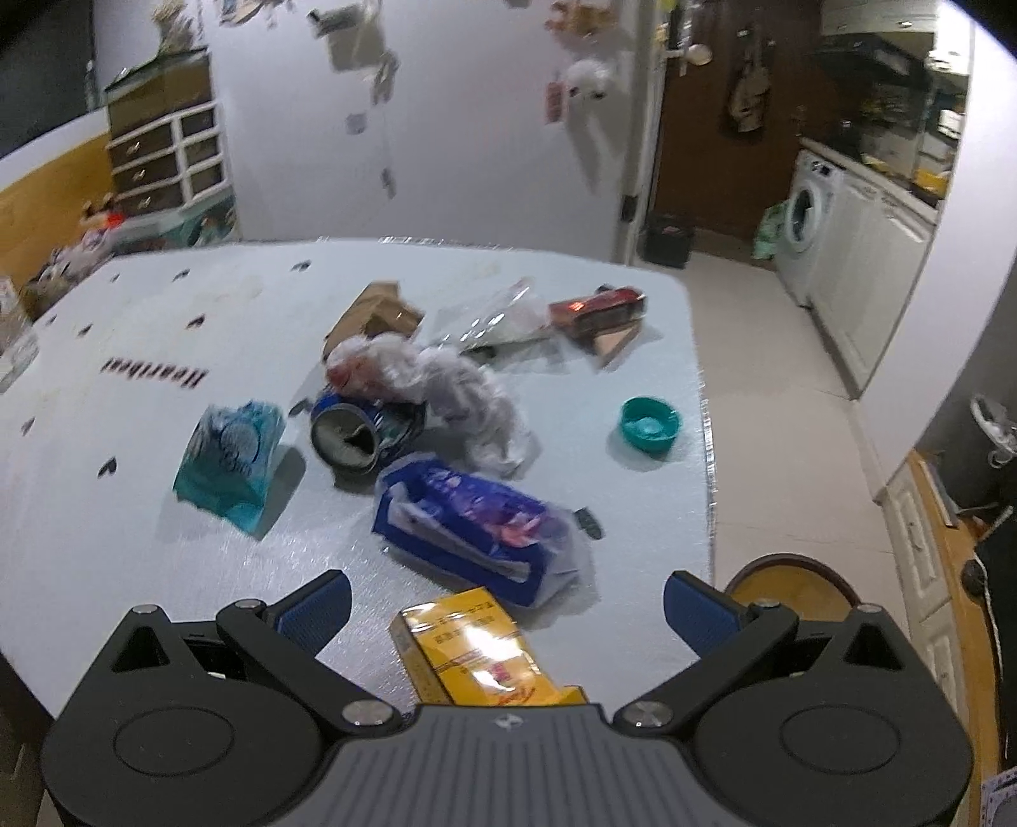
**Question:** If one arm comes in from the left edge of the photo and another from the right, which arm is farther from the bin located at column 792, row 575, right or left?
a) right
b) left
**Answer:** b

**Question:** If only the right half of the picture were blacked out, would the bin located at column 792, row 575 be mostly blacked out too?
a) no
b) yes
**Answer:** b

